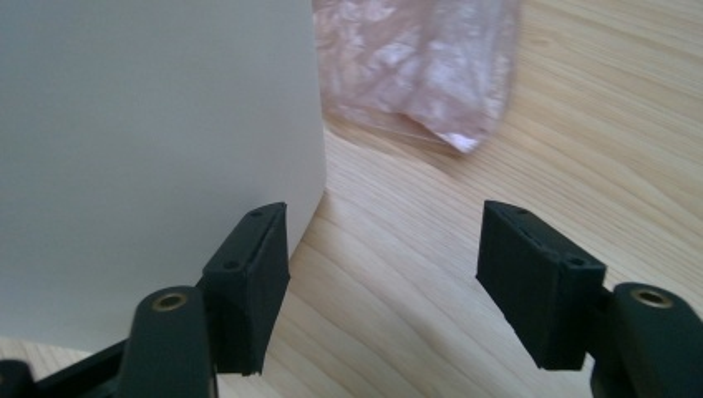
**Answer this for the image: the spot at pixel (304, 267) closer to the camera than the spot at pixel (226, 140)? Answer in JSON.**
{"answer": false}

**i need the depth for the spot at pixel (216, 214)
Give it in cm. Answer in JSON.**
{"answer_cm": 8.9}

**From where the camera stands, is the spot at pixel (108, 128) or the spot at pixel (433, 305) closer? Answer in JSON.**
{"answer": "spot at pixel (108, 128)"}

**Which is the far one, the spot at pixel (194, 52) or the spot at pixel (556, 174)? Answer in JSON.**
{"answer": "spot at pixel (556, 174)"}

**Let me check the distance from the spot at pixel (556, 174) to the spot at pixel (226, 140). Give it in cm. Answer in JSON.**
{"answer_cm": 14.8}

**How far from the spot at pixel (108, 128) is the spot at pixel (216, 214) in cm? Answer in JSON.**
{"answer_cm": 2.9}

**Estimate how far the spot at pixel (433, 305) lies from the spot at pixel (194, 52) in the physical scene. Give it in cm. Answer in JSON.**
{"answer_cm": 11.3}

